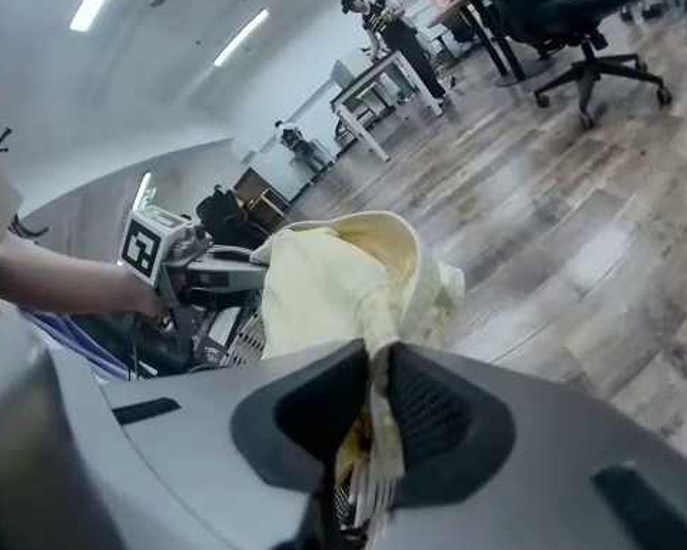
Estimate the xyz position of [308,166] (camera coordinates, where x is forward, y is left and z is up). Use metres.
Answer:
(4.778, 0.901, 2.550)

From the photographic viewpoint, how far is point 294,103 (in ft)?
12.699

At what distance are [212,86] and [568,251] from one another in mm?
5877

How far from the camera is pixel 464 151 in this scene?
947 millimetres

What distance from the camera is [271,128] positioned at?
4.190 meters

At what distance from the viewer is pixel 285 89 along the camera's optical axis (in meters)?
3.652

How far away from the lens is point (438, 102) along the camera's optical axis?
174.7cm

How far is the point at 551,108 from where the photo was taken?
55.2 cm

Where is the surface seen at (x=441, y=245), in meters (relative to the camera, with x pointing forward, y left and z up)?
(0.733, -0.359, 0.102)

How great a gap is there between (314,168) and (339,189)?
2769 mm

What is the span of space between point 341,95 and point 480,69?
2.018 m

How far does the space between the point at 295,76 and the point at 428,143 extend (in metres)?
4.217

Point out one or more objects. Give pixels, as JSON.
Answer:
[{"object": "cloth", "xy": [379, 407]}]

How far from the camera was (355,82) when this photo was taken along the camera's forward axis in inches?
54.82

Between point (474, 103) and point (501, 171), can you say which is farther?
point (474, 103)

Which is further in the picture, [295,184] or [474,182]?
[295,184]

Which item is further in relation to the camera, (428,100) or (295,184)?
(295,184)

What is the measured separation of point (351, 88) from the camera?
1424mm
